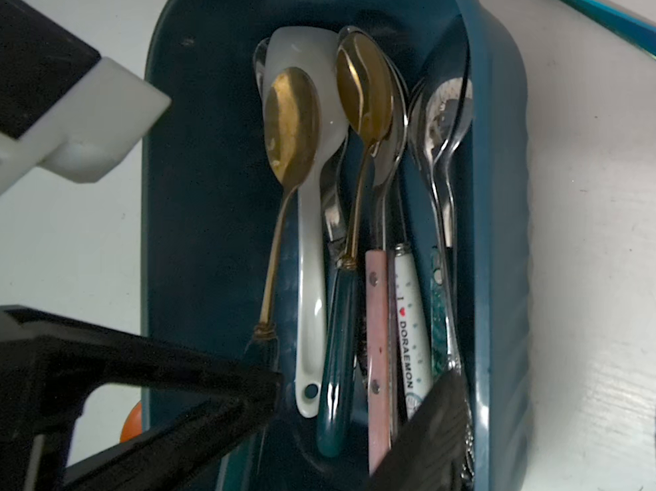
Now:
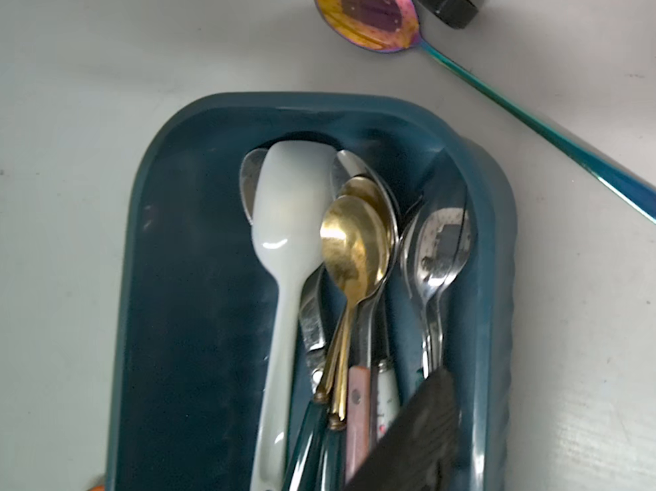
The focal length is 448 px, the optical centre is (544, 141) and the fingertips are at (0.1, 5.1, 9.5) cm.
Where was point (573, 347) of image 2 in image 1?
[594, 218]
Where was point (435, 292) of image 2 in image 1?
[443, 164]
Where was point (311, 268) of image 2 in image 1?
[326, 155]
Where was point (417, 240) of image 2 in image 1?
[424, 116]
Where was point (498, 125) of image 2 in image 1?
out of view
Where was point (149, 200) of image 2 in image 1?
[162, 77]
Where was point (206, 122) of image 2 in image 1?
out of view
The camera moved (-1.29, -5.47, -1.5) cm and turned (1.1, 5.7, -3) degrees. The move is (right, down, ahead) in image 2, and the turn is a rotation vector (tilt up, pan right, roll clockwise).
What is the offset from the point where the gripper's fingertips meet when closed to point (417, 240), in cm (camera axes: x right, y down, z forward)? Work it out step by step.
Match in image 1: (424, 116)
Lens distortion: small
With the camera's turn undone = (424, 116) rotated by (-1.1, -5.7, 3) degrees = (376, 116)
Disparity in y = 116 − 240 = -124 px
Pixels from centre = 116 − 141 = -25 px
Depth = (focal length × move down − pixels from centre × move ahead) ÷ disparity = (448 × (-5.47) − (-25) × (-1.5)) ÷ (-124) = (-2450.56 − 37.5) ÷ (-124) = -2488.06 ÷ (-124) = 20.1 cm
Right of the camera ≈ -5.7 cm
Down from the camera ≈ 4.2 cm
From the fingertips = (right, down, depth) − fingertips = (-5.7, 4.2, 20.1) − (0.1, 5.1, 9.5) = (-5.8, -0.9, 10.6) cm
If I closed now, would that point be between the fingertips? no
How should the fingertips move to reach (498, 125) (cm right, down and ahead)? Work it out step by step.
Match in image 1: out of view, so can't triangulate
Depth ≈ 22.0 cm
Right of the camera = (x − centre x) × depth ÷ focal length = (498 − 544) × 22.0 ÷ 448 = -2.3 cm
Down from the camera = (y − centre y) × depth ÷ focal length = (125 − 141) × 22.0 ÷ 448 = -0.8 cm
From the fingertips = (right, down, depth) − fingertips = (-2.3, -0.8, 22.0) − (0.1, 5.1, 9.5) = (-2.4, -5.9, 12.5) cm
If I closed now, would that point be between the fingertips? no
